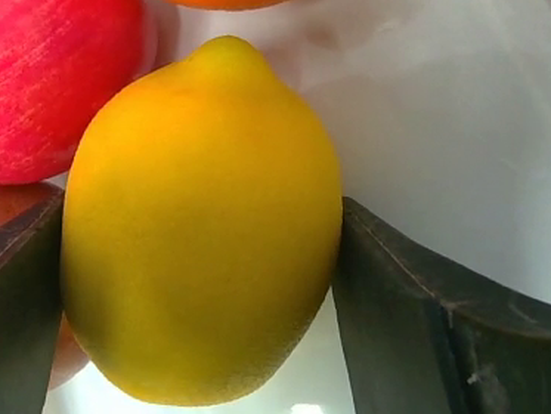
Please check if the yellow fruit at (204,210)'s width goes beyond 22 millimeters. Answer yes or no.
yes

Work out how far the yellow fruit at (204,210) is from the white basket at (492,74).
74 millimeters

